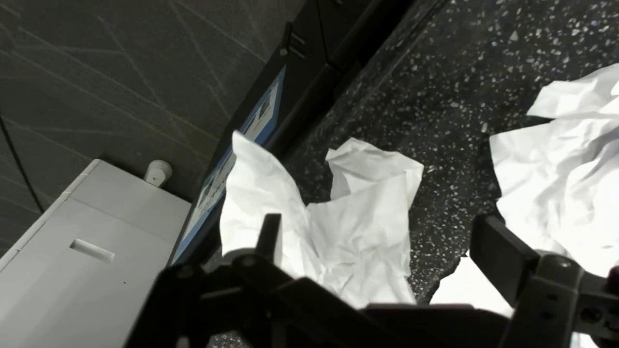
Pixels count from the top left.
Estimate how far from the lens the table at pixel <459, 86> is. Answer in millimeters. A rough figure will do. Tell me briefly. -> 167 mm or so.
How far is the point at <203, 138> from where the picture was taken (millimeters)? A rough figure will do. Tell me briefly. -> Roughly 1164 mm from the viewpoint.
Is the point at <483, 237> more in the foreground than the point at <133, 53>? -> yep
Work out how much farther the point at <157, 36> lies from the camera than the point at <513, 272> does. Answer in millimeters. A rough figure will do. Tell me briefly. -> 841 mm behind.
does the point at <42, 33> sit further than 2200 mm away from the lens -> nope
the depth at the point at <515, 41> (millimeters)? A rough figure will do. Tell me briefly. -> Depth: 152 mm.
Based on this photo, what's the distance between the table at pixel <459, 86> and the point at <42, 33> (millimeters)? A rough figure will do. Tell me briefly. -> Around 1174 mm, point to point.
